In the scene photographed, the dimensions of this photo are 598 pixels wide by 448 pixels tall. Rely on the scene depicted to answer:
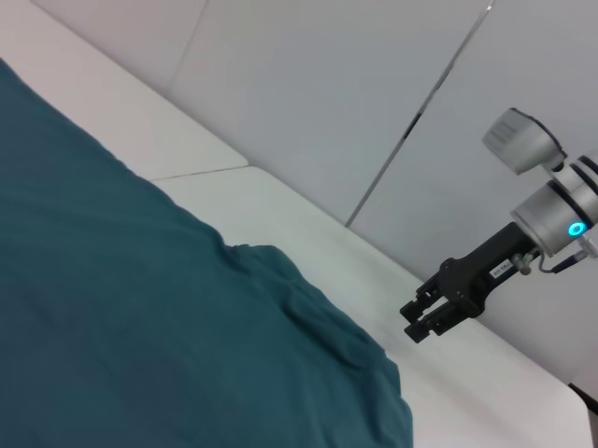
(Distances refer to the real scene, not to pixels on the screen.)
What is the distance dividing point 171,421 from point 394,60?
61.6 cm

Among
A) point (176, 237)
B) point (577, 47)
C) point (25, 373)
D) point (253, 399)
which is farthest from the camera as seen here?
point (577, 47)

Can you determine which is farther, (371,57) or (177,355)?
(371,57)

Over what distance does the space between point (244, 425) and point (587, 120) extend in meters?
0.603

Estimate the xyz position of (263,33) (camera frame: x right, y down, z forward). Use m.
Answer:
(-0.045, -0.299, 0.878)

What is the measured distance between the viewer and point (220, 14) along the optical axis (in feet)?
2.939

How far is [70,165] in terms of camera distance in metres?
0.595

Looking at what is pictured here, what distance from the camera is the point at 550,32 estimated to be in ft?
2.431

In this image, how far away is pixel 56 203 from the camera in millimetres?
522

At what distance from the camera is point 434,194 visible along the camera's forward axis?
0.830m

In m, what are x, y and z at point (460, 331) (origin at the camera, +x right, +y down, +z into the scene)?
(0.222, 0.139, 0.757)

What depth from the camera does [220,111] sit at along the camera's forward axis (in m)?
0.934

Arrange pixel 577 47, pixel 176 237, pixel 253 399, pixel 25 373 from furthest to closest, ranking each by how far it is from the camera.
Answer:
pixel 577 47, pixel 176 237, pixel 253 399, pixel 25 373

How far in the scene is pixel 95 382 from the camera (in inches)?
14.51

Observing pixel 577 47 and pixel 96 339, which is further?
pixel 577 47

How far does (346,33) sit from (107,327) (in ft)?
1.925

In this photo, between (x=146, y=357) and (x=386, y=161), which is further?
(x=386, y=161)

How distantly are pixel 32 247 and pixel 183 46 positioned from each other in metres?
0.572

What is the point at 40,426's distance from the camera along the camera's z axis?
323 mm

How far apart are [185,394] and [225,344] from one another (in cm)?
7.5

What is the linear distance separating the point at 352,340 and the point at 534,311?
38.3cm

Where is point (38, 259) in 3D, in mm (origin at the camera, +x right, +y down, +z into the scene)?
(-196, 25, 443)

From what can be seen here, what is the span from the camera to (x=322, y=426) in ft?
1.460
